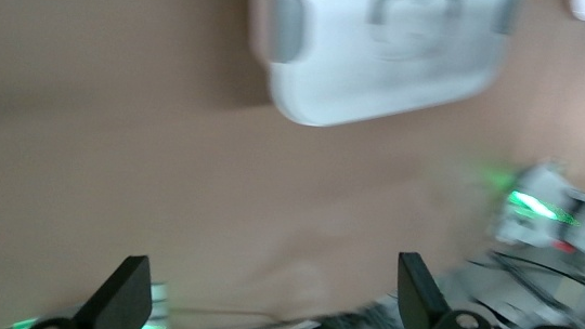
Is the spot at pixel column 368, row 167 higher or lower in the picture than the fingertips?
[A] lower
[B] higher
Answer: B
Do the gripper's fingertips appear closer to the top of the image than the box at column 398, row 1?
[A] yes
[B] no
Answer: B
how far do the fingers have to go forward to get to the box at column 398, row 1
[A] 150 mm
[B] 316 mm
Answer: B
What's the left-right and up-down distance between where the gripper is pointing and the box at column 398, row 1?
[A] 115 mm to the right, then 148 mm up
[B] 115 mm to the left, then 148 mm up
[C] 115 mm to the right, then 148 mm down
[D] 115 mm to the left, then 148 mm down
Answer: A
